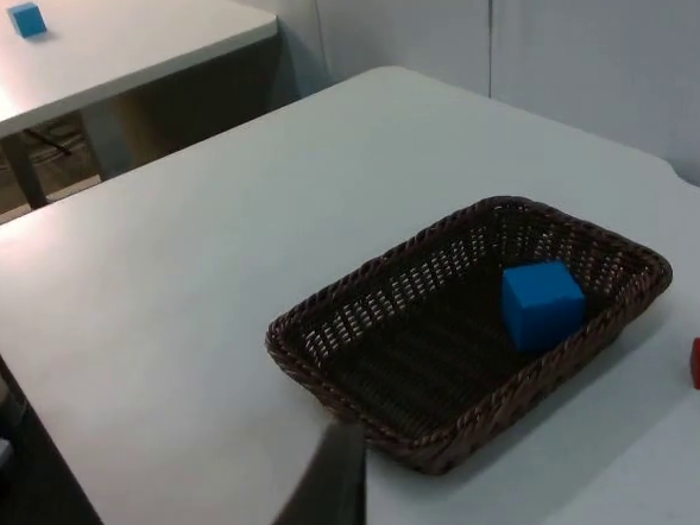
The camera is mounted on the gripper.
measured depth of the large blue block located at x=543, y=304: 22.0 in
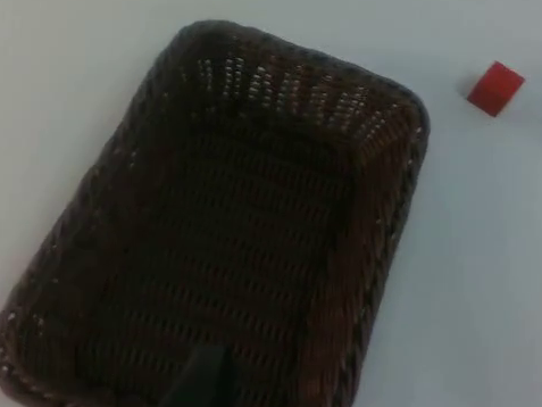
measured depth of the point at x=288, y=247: 19.1 in
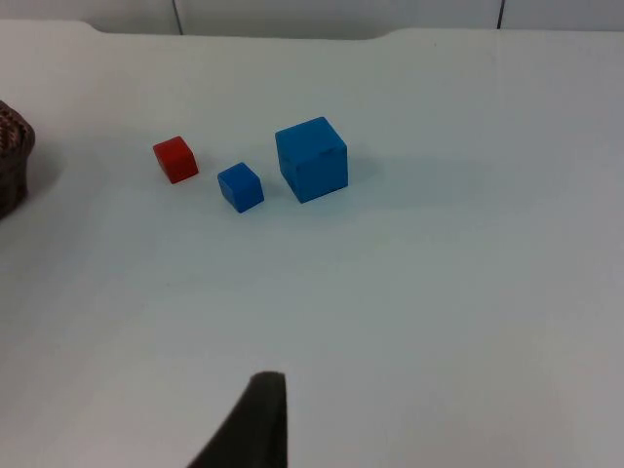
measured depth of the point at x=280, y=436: 3.9 in
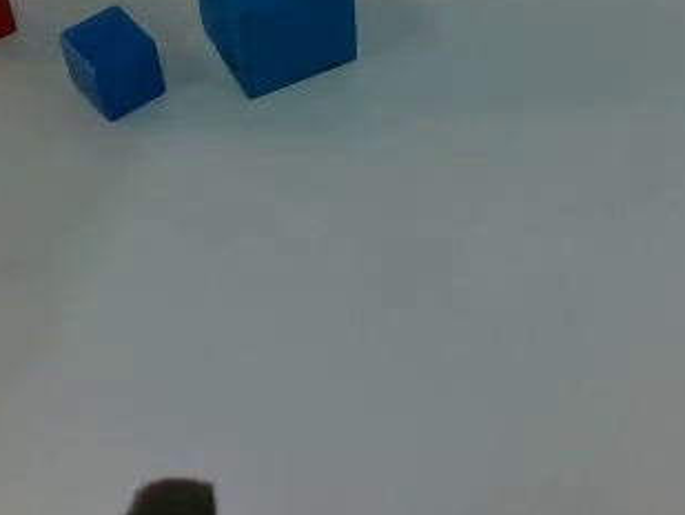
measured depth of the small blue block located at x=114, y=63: 20.5 in
